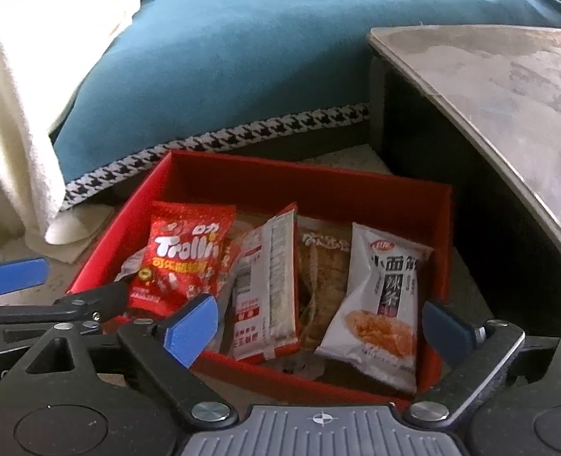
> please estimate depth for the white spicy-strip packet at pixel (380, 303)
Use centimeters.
Approximately 24 centimeters.
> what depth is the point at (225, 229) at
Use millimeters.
Around 280 millimeters.
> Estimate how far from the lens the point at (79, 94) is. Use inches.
The camera is 14 inches from the point at (79, 94).
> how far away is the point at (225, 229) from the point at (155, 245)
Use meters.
Just about 0.06 meters.
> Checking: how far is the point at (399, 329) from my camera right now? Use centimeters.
About 22 centimeters.
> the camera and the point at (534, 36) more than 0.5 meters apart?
no
